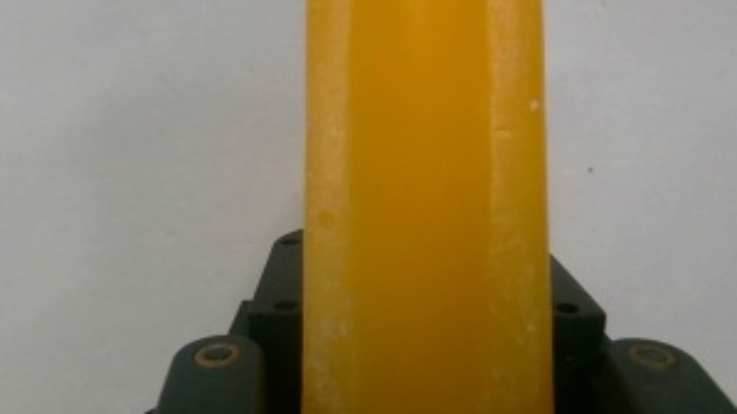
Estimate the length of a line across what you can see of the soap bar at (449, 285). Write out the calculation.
Real size ≈ 3.3 cm
Edge pixels: (306, 285), (548, 285)
Size in pixels = 548 - 306 = 242 px
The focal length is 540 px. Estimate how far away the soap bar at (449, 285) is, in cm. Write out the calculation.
Depth = focal length × real size / size in pixels = 540 × 3.3 / 242 = 7.4 cm
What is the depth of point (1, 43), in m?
0.13
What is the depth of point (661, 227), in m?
0.13
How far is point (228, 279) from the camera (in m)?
0.13
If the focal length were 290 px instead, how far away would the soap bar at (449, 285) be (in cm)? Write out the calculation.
Depth = focal length × real size / size in pixels = 290 × 3.3 / 242 = 4.0 cm
